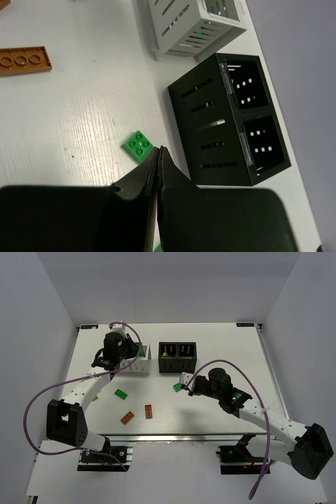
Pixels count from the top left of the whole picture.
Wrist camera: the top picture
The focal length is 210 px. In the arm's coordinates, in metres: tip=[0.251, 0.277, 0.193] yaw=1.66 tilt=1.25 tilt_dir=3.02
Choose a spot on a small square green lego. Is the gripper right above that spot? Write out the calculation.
Small square green lego: at (139, 144)
Where the gripper would land: (97, 171)
Offset right in the image: about 0.054 m
Offset up in the image: about 0.042 m
Image right, in the arm's axes = (cos(yaw), sin(yaw)) = (cos(1.66), sin(1.66)) = (-0.089, 0.996)
Image up, in the arm's axes = (-sin(yaw), cos(yaw)) = (-0.996, -0.089)
Move = offset right * image right + offset up * image up = 0.054 * (-0.089, 0.996) + 0.042 * (-0.996, -0.089) = (-0.047, 0.050) m
Goal = tip + move = (0.251, 0.277) + (-0.047, 0.050) = (0.204, 0.327) m
Distance to move = sqrt((-0.047)^2 + 0.050^2) = 0.069 m
Lined up (within 0.02 m)? 0.069 >= 0.02, so no
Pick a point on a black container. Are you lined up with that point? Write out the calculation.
Black container: at (231, 121)
Where the gripper would land: (97, 171)
Offset right in the image: about 0.139 m
Offset up in the image: about 0.065 m
Image right, in the arm's axes = (cos(yaw), sin(yaw)) = (cos(1.66), sin(1.66)) = (-0.089, 0.996)
Image up, in the arm's axes = (-sin(yaw), cos(yaw)) = (-0.996, -0.089)
Move = offset right * image right + offset up * image up = 0.139 * (-0.089, 0.996) + 0.065 * (-0.996, -0.089) = (-0.077, 0.133) m
Goal = tip + move = (0.251, 0.277) + (-0.077, 0.133) = (0.174, 0.410) m
Distance to move = sqrt((-0.077)^2 + 0.133^2) = 0.154 m
Lined up (within 0.02 m)? 0.154 >= 0.02, so no
